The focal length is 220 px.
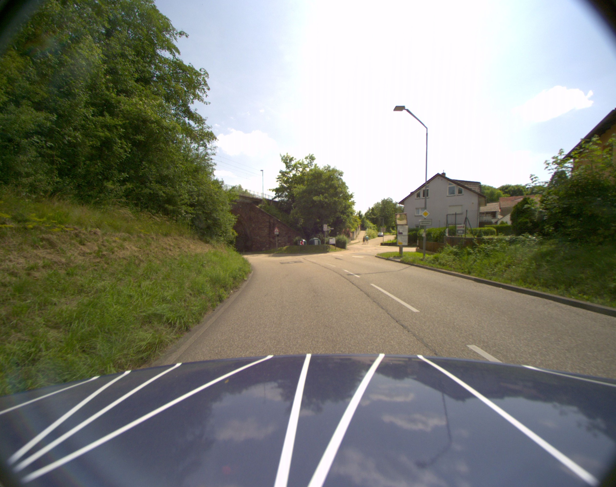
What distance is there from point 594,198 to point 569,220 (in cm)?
76

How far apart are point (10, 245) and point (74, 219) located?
187 centimetres

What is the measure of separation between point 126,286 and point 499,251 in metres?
11.9

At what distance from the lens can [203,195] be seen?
1174 cm

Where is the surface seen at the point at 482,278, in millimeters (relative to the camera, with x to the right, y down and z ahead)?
(5980, 1108, 7474)

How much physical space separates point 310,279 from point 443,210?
1279 inches

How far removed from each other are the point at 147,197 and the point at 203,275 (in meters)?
3.03

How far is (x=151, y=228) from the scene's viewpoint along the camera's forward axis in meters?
7.11

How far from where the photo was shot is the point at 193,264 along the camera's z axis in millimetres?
7192

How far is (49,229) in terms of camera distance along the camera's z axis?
405 cm

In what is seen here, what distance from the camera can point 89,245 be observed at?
459cm

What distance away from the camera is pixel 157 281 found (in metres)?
4.93

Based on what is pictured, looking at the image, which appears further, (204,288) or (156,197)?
(156,197)

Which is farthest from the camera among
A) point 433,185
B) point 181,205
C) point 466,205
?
point 433,185

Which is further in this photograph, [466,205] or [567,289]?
[466,205]

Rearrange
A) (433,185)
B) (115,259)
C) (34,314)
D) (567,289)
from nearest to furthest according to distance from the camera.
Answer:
(34,314) → (115,259) → (567,289) → (433,185)

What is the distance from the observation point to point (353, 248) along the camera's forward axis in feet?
102

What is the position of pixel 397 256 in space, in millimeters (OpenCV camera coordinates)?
(6566, 764, 16160)

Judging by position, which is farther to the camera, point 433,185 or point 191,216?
point 433,185

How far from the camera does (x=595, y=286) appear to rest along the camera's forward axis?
5203 mm

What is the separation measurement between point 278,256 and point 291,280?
16.7 meters

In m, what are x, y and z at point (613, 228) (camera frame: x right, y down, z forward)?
(8.61, -0.49, 6.13)

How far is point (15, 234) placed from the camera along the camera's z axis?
352 cm
